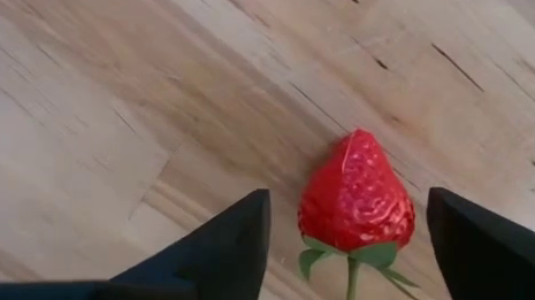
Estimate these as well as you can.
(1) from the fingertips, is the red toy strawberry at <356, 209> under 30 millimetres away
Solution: Yes.
